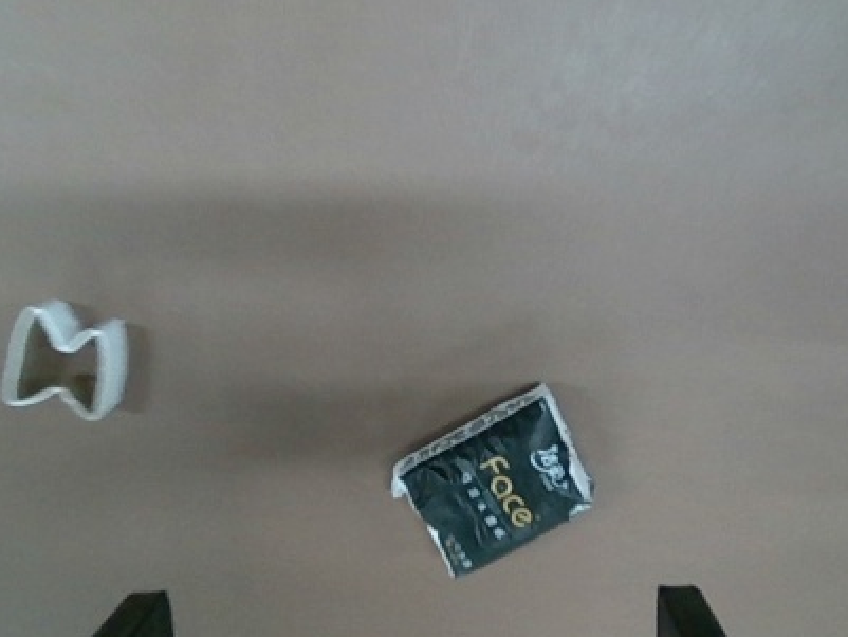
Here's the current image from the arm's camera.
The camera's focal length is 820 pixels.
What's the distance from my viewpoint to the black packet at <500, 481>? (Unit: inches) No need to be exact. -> 13 inches
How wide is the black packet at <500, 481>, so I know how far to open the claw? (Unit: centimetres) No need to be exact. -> 7 centimetres
